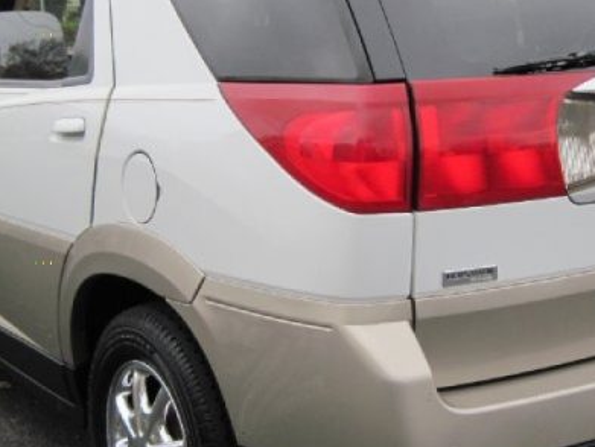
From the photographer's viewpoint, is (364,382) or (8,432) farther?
(8,432)

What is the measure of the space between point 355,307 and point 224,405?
49 cm

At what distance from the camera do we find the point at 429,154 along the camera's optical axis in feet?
7.25

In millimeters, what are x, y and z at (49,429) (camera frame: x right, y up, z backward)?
(-902, -750, -3991)

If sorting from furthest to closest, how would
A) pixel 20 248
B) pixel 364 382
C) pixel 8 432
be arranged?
pixel 8 432, pixel 20 248, pixel 364 382

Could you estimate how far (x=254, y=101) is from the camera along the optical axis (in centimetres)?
237

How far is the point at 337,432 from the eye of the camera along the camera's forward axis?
7.36 ft

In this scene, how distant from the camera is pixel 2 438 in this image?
3914 mm

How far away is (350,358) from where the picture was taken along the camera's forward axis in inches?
86.1

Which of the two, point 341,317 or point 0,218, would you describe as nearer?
point 341,317

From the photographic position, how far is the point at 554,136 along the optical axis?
7.59 feet

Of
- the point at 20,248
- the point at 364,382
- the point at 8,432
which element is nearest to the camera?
the point at 364,382

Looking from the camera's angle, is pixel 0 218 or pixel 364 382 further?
pixel 0 218

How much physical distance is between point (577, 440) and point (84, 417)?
1528mm

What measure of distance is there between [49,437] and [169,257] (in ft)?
5.39

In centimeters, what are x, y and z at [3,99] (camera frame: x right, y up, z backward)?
(-93, 39, -342)

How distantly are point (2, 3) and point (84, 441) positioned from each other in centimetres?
155

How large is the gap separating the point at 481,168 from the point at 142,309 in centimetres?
98

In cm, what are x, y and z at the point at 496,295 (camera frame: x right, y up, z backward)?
(42, -15, -228)

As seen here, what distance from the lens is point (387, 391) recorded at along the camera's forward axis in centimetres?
216

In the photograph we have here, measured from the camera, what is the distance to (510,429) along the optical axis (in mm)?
2235

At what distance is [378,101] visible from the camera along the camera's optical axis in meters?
2.20

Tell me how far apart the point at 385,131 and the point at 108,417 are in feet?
4.20
